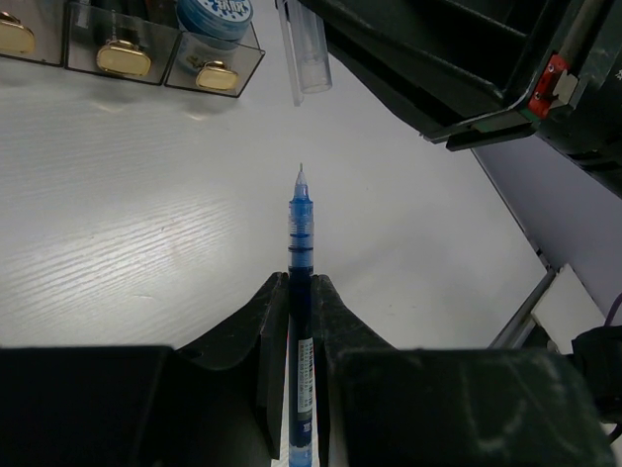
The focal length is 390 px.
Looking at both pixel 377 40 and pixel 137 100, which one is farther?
pixel 137 100

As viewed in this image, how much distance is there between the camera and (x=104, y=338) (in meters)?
0.257

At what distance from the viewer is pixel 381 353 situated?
0.110 ft

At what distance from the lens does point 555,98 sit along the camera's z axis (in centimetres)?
11.9

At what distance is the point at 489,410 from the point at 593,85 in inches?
5.24

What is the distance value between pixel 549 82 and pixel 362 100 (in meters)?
0.440

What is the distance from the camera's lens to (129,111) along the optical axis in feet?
1.106

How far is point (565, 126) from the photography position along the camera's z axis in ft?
0.504

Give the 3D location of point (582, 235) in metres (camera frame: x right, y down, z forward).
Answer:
(0.457, 0.004, 0.638)

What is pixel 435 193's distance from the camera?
0.539 meters

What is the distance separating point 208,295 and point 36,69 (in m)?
0.225

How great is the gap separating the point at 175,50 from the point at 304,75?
259 mm

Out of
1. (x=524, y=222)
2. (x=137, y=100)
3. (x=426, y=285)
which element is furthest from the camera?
(x=524, y=222)

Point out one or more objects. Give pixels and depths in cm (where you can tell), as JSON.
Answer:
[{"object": "clear cap", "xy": [311, 60]}, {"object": "blue pen", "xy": [300, 219], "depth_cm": 14.4}]

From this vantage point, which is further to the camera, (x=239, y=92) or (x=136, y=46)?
(x=239, y=92)

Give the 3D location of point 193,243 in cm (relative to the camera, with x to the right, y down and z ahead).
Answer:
(-9.6, 0.9, 31.8)

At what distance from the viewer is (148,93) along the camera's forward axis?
1.169 ft

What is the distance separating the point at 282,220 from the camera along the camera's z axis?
378 millimetres
